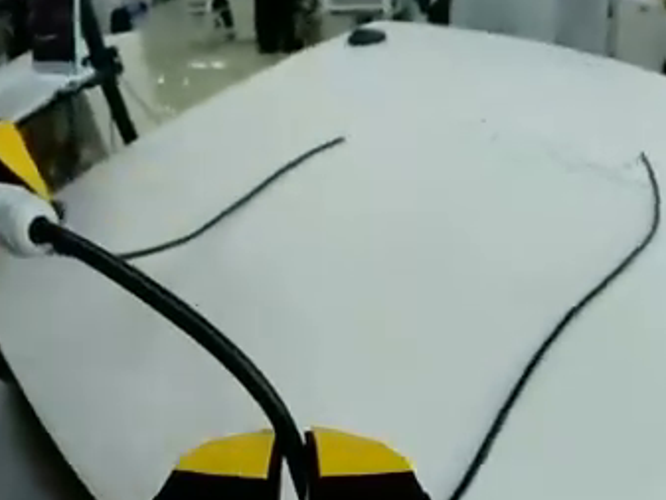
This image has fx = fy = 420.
### camera to the surface at <174, 89> distance pls
Use cm.
approximately 316.7 cm

### camera to the surface at <580, 68> distance pls
Use cm.
approximately 74.6 cm

### camera to the surface at <431, 18> distance pls
Use cm.
approximately 242.5 cm

### camera to the surface at <198, 279> distance pls
Use cm.
approximately 38.1 cm

### camera to the surface at <459, 32> distance pls
Use cm.
approximately 97.9 cm

### camera to the surface at <42, 297> distance pls
Use cm.
approximately 37.6 cm

